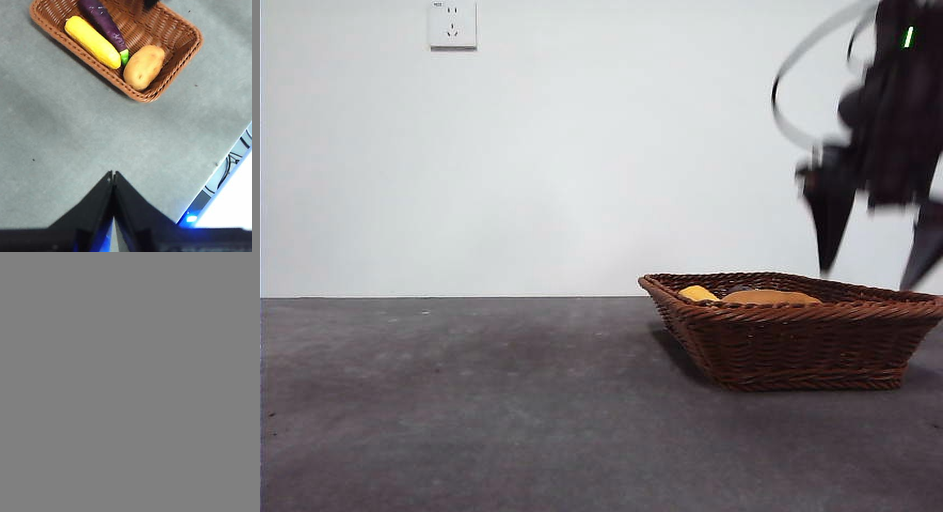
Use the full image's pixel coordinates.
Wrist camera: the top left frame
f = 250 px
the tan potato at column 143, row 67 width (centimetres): 6.0
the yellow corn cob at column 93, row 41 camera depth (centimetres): 46.0
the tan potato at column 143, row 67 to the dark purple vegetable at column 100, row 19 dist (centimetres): 12.6
